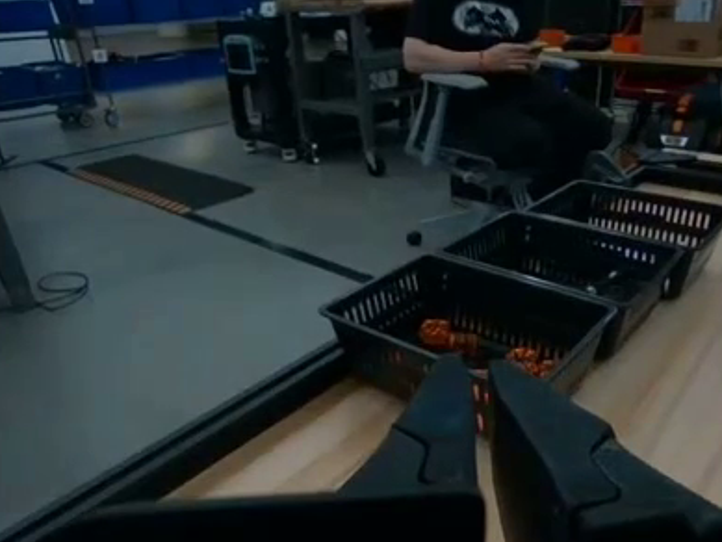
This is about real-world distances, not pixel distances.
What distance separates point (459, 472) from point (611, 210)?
54.2cm

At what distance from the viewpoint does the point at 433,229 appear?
2624 mm

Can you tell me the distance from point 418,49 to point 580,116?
0.57 metres

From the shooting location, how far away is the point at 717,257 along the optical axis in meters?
0.51

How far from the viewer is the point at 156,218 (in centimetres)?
307.6

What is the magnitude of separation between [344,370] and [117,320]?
1.92m

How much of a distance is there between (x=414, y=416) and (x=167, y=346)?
6.450 ft

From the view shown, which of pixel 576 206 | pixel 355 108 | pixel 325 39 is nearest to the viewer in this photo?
pixel 576 206

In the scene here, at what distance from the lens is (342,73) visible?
3.82 meters

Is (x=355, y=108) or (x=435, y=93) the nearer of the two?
(x=435, y=93)

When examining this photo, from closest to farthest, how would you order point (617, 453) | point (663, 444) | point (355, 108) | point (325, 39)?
point (617, 453) → point (663, 444) → point (355, 108) → point (325, 39)

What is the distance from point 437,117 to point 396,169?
1400mm

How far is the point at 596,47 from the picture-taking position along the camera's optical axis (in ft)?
8.65

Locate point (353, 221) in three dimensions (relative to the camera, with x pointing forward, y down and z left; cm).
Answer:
(279.8, -22.3, 2.3)

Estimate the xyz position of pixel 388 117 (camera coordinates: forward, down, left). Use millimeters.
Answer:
(3736, -939, -183)

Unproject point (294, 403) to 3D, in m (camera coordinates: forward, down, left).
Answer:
(0.375, 0.081, 0.039)

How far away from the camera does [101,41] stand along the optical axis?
15.470ft

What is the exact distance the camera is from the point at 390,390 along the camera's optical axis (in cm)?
36.5

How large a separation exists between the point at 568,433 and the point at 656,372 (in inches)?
13.23

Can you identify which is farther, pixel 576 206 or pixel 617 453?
pixel 576 206

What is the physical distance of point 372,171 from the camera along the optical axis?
11.560ft

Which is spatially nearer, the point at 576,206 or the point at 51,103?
the point at 576,206

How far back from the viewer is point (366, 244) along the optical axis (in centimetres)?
255.1
